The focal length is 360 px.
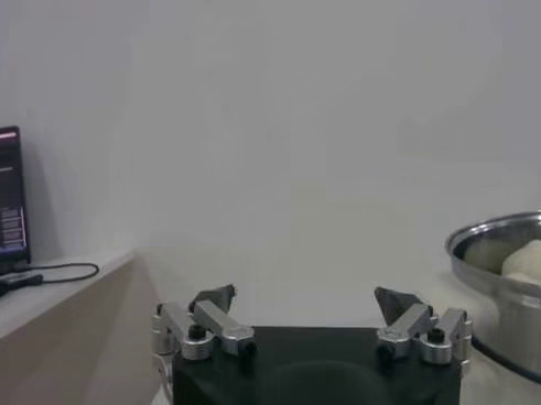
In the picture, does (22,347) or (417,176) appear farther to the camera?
(22,347)

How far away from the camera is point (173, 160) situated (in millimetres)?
666

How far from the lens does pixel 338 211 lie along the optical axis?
2.125 feet

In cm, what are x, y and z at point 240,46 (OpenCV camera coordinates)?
(-5.1, -27.2, 64.3)

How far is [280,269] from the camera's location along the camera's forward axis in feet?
2.183

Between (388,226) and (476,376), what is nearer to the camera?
(476,376)

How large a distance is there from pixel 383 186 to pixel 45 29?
663 millimetres

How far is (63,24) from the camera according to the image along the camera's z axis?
0.666 m

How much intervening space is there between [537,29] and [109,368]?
989mm

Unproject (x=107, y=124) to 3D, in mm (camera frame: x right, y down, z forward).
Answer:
(-292, -139, 672)

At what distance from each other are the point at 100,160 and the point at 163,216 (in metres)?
0.152

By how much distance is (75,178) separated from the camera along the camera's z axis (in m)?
0.684

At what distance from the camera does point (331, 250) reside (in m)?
0.654

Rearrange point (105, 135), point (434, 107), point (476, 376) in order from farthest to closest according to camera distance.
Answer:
point (105, 135), point (434, 107), point (476, 376)

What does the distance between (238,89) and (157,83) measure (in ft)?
0.479

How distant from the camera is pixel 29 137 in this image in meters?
0.685

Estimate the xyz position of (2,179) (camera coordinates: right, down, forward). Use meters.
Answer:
(-0.466, -0.039, 0.656)

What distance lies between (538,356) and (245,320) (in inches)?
20.09

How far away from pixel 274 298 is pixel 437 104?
1.487 feet

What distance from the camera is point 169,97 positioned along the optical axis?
659 millimetres

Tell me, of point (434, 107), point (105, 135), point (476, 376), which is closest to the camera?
point (476, 376)

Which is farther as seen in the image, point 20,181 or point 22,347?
point 22,347

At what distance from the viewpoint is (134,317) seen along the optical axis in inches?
27.49
